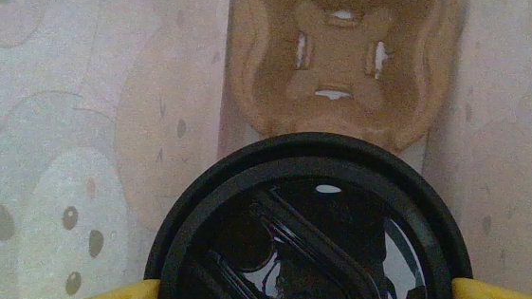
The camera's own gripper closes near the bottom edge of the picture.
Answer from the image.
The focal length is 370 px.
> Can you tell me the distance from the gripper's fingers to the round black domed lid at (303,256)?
1.1 cm
